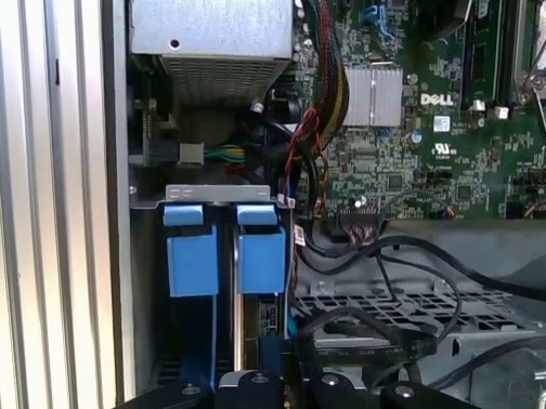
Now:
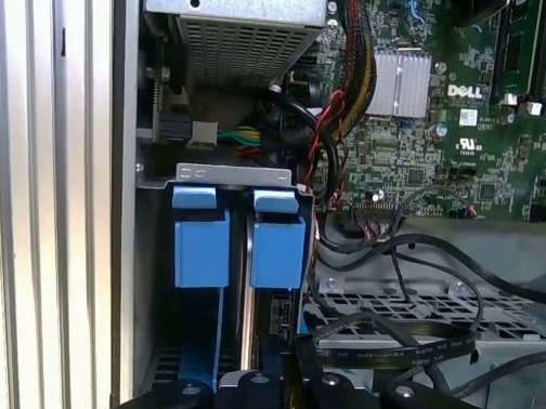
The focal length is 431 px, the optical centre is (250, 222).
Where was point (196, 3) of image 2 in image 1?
[176, 44]
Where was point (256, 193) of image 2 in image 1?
[238, 208]
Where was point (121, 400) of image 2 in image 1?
[124, 402]
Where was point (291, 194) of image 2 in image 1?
[271, 207]
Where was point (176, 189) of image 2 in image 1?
[166, 209]
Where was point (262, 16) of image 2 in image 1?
[235, 52]
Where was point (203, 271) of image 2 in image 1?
[195, 281]
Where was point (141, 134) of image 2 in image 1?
[133, 160]
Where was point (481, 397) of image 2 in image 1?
[464, 387]
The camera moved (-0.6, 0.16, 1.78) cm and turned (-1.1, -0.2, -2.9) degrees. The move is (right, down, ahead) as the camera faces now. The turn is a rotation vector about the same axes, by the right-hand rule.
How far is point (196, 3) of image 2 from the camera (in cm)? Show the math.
In image 1: (176, 44)
Lens distortion: small
With the camera's turn undone = (176, 44) rotated by (1.1, 0.2, 2.9) degrees = (186, 31)
Disparity in y = 31 - 3 = 28 px
Pixels from centre = 31 - 222 = -191 px
Depth = (focal length * move down - pixels from centre * move ahead) / disparity = (431 * 0.16 - (-191) * 1.78) / 28 = (68.96 - (-339.98)) / 28 = 408.94 / 28 = 14.6 cm
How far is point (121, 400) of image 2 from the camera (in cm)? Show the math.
In image 1: (124, 402)
Lens distortion: small
With the camera's turn undone = (124, 402) rotated by (1.1, 0.2, 2.9) degrees = (118, 386)
Disparity in y = 386 - 400 = -14 px
Pixels from centre = 386 - 222 = 164 px
Depth = (focal length * move down - pixels from centre * move ahead) / disparity = (431 * 0.16 - 164 * 1.78) / (-14) = (68.96 - 291.92) / (-14) = -222.96 / (-14) = 15.9 cm
